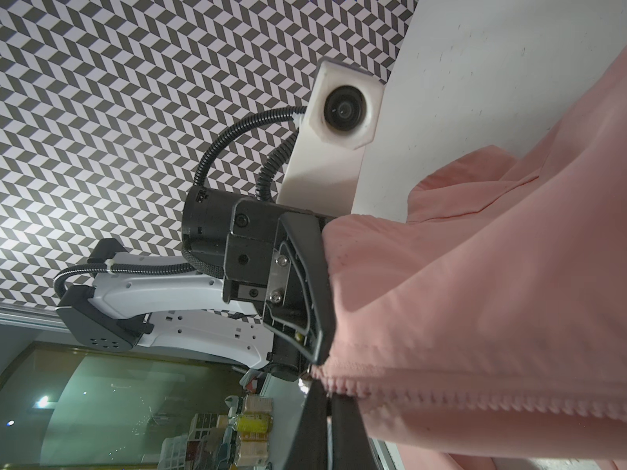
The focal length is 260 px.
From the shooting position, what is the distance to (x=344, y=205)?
18.1 centimetres

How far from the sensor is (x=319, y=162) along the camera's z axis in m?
0.164

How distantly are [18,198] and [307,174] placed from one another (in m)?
0.756

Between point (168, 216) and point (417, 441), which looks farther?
point (168, 216)

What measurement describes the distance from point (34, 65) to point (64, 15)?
10.6 centimetres

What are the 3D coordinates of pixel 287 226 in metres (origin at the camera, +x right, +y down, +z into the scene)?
(-0.014, -0.004, 0.146)

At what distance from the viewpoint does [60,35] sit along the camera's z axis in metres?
0.509

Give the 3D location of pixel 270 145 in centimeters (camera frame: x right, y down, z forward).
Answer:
(-10.3, -20.7, 66.1)

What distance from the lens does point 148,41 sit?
21.22 inches

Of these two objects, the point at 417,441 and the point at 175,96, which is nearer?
the point at 417,441

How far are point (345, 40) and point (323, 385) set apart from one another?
726 millimetres

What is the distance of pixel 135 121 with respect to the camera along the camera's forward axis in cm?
57.8

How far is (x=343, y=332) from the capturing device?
0.089 m

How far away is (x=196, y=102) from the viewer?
59.2cm

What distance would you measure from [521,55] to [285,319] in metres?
0.423

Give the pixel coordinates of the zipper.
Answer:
[488,400]

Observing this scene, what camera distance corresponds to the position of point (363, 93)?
14.4cm

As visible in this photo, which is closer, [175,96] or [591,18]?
[591,18]
